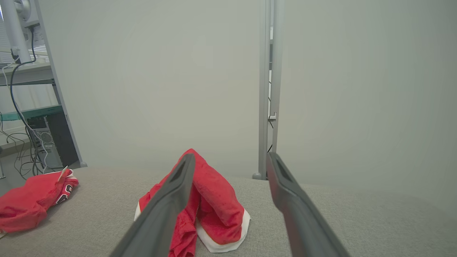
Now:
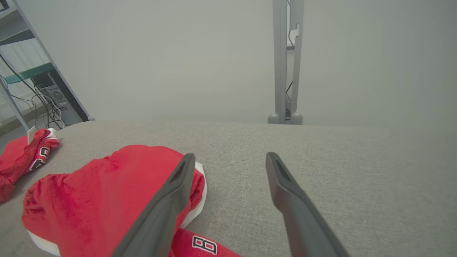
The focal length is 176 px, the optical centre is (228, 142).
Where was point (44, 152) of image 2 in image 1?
[69, 189]
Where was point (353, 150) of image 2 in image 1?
[315, 198]
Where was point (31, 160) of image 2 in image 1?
[58, 194]
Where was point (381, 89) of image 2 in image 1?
[333, 159]
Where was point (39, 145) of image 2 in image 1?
[65, 182]
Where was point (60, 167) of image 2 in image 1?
[86, 203]
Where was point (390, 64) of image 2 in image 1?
[336, 143]
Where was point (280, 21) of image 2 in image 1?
[263, 109]
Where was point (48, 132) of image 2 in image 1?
[70, 172]
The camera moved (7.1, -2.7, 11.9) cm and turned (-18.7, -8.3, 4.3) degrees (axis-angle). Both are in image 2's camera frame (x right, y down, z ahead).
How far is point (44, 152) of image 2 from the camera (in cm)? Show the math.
Same point in image 1: (69, 189)
Lens distortion: too large to triangulate
Estimated depth ≈ 34.1 cm
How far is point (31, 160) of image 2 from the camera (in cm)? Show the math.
Same point in image 1: (58, 194)
Lens distortion: too large to triangulate
Estimated depth ≈ 31.6 cm
